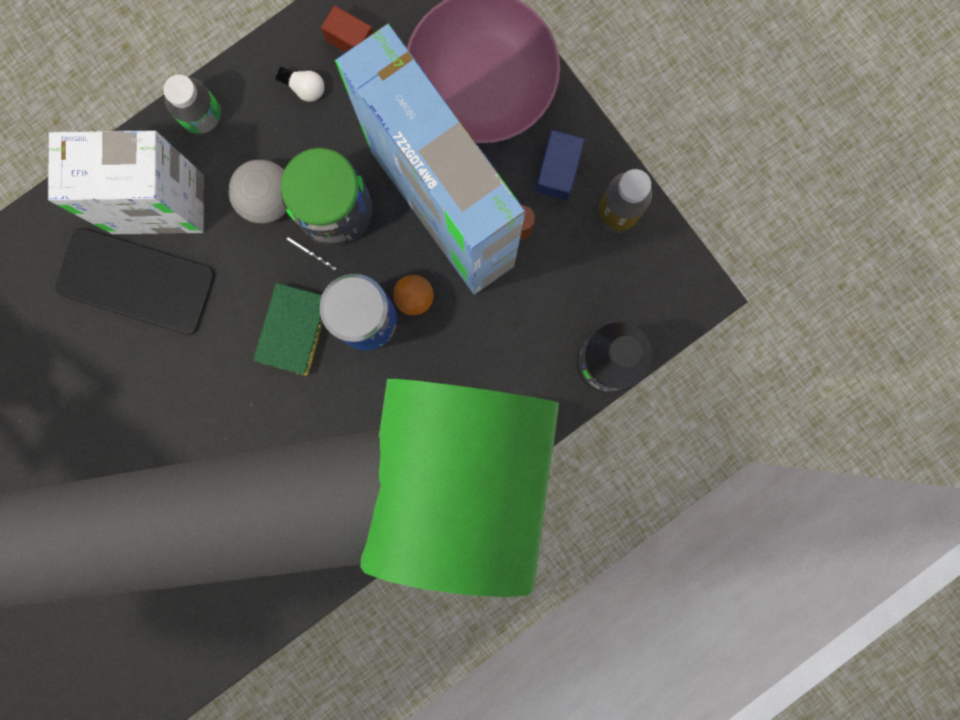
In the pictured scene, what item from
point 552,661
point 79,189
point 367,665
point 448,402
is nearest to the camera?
point 448,402

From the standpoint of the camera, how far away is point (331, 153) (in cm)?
101.6

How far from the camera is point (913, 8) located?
1.763 metres

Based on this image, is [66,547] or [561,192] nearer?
[66,547]

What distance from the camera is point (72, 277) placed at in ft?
3.664

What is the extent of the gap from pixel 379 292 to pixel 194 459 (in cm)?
29.3

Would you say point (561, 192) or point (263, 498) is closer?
point (263, 498)

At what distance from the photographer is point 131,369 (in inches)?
44.03

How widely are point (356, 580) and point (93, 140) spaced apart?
0.515 meters

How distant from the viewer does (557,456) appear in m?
1.713

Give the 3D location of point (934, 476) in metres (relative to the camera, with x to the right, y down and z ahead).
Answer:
(0.752, 0.193, 1.710)

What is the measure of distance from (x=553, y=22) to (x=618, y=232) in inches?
30.47

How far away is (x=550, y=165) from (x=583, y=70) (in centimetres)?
72.8

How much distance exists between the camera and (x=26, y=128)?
5.743ft

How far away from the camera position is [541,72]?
1123mm

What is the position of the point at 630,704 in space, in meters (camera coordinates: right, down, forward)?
(0.150, 0.343, 1.030)

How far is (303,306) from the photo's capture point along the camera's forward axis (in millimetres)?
1097
